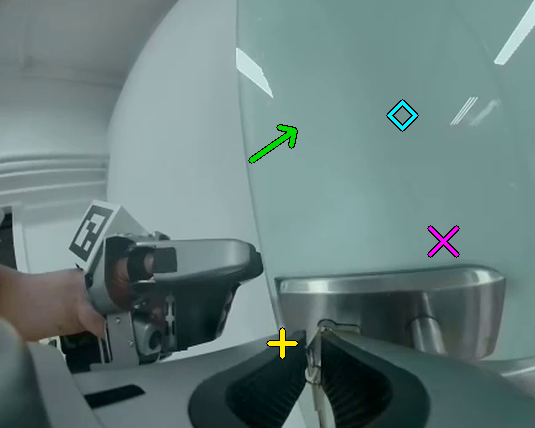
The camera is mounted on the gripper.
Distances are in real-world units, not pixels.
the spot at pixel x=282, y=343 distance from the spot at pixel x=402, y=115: 160 millimeters
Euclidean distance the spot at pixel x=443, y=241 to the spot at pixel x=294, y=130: 140 millimeters
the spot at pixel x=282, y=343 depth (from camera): 77 millimeters
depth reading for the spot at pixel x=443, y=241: 85 millimeters
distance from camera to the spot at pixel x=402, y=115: 100 millimeters
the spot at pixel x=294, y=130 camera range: 148 millimeters
